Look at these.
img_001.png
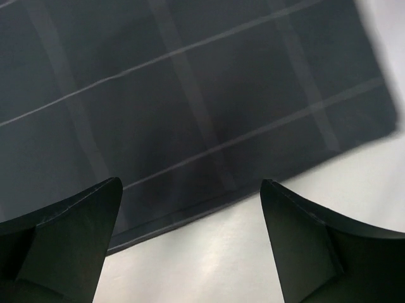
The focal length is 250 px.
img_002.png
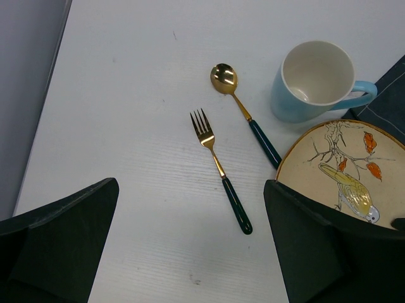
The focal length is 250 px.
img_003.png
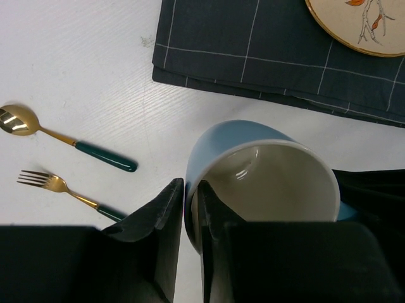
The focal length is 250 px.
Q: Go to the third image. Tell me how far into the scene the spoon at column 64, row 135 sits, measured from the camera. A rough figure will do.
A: about 33 cm
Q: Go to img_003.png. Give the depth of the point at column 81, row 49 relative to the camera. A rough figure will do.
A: about 30 cm
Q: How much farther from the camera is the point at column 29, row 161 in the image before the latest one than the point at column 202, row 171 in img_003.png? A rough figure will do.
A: 26 cm
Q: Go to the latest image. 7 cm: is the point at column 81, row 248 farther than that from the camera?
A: no
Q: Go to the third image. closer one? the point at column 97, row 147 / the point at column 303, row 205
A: the point at column 303, row 205
